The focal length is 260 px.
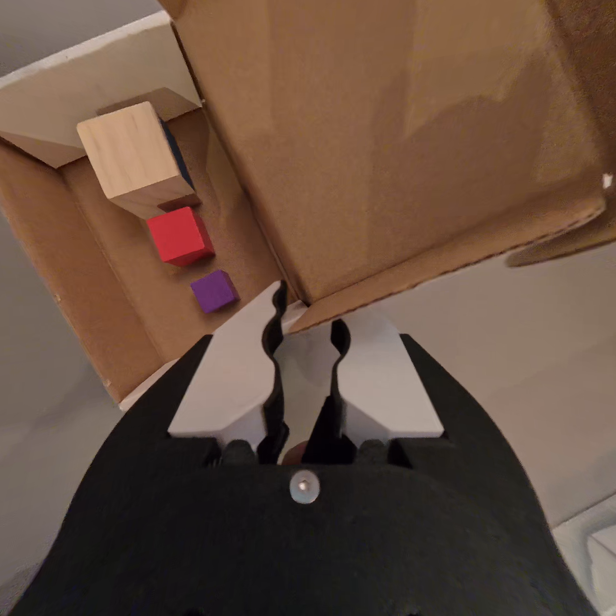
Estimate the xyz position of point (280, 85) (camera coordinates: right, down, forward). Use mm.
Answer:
(-10, -86, 100)

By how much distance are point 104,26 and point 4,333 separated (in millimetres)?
205

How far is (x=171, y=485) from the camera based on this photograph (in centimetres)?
4.9

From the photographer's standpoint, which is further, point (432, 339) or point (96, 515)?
point (432, 339)

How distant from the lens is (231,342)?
0.09 meters

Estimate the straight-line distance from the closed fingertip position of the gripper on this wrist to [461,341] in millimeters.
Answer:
127

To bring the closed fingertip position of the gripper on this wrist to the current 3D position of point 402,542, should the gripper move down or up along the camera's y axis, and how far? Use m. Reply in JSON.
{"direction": "down", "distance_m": 0.054}

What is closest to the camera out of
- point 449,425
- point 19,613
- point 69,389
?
point 19,613

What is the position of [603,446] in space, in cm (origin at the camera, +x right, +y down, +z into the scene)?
(23.5, 11.1, 20.6)

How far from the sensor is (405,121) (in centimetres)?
8.0

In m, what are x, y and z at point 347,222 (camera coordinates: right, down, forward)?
(0.015, -0.033, 0.101)

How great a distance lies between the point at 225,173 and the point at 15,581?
0.30 m

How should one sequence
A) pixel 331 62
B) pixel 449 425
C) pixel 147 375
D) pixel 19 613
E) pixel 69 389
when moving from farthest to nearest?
1. pixel 69 389
2. pixel 147 375
3. pixel 331 62
4. pixel 449 425
5. pixel 19 613

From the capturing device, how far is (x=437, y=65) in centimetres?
7.3

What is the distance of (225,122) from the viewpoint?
0.12 metres

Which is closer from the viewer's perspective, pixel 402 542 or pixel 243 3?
pixel 402 542

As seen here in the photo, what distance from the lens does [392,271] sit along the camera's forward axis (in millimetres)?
88

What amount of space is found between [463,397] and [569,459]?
0.23m

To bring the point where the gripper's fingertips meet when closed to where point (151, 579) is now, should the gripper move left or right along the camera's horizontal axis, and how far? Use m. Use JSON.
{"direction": "left", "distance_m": 0.024}

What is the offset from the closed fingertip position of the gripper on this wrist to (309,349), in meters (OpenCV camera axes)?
(0.000, 0.044, 0.031)

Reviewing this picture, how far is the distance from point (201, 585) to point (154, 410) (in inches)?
1.58

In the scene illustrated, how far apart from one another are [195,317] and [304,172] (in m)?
0.12

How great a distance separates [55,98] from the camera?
0.12m

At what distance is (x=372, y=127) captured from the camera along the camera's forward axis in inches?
3.42

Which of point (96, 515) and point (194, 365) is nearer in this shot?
point (96, 515)

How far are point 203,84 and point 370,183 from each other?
96 millimetres

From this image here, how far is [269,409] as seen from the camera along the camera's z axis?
69 millimetres
